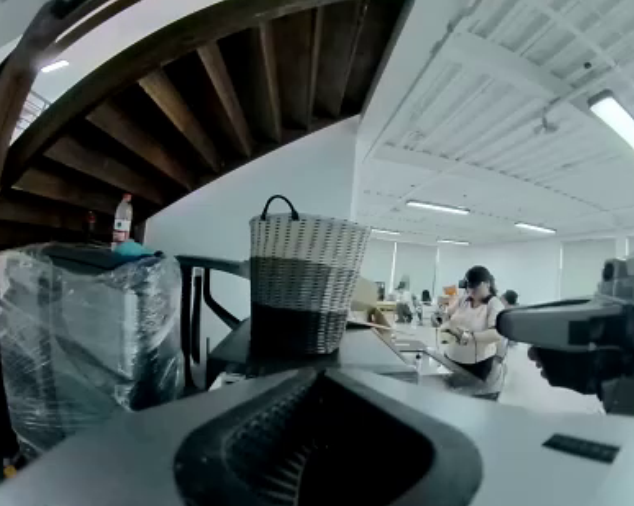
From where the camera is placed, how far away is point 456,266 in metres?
4.755

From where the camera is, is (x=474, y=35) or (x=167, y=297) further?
(x=474, y=35)

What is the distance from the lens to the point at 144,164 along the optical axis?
1354mm

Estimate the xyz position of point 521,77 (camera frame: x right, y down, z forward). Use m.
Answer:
(1.369, -1.152, 1.141)

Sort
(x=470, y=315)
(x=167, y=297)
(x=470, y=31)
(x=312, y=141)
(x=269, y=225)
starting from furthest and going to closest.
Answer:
(x=312, y=141)
(x=470, y=315)
(x=470, y=31)
(x=167, y=297)
(x=269, y=225)

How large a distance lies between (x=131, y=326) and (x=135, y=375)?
0.165m

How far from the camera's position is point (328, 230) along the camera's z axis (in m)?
0.706

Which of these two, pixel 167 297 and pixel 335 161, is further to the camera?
pixel 335 161

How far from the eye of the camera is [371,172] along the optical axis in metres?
3.437

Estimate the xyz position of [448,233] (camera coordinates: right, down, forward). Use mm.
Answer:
(2590, -375, 4552)

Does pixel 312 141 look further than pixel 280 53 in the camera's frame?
Yes

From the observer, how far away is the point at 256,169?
199.3cm

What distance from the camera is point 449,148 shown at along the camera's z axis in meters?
2.690

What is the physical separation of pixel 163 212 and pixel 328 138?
63.11 inches

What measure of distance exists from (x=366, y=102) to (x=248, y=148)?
1056mm

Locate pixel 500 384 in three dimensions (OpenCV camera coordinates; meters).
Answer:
(1.474, 1.071, 1.607)

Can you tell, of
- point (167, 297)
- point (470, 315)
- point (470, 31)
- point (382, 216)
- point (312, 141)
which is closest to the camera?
point (167, 297)

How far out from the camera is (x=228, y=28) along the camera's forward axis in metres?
0.744

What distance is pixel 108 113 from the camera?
85.8 centimetres

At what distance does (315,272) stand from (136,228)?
2072 millimetres

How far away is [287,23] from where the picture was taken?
934 millimetres

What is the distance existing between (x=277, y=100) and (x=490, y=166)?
301.7cm

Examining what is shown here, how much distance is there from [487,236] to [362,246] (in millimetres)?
5161
